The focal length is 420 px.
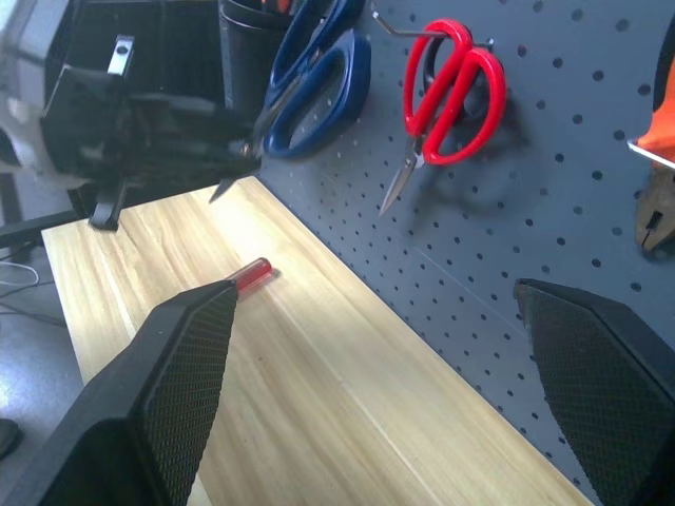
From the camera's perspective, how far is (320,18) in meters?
0.354

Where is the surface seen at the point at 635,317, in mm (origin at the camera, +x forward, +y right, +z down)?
(74, 54, 12)

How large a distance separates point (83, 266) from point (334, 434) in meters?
0.345

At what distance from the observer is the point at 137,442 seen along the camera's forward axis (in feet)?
0.192

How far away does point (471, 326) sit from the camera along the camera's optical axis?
0.361 meters

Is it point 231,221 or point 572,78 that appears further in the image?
point 231,221

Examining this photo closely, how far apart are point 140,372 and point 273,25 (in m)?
0.374

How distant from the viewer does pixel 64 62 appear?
183mm

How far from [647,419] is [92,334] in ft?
1.456

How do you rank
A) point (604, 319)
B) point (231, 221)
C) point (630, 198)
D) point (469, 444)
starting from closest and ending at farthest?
point (604, 319), point (630, 198), point (469, 444), point (231, 221)

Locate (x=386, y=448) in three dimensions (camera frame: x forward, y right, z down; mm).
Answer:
(333, 44, 157)

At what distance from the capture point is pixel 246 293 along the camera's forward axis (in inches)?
17.98

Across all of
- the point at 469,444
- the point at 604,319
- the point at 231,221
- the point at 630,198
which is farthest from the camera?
the point at 231,221

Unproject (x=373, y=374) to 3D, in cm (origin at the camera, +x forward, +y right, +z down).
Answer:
(38.6, 3.9, 11.3)

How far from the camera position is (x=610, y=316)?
0.074 m

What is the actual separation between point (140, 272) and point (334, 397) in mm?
267

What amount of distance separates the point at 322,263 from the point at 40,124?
0.345 metres

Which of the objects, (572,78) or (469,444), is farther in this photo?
(469,444)

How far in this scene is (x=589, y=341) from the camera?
0.246 feet

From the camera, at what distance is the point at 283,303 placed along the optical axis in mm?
448

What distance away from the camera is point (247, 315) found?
17.02 inches

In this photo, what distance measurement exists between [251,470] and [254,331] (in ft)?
0.444
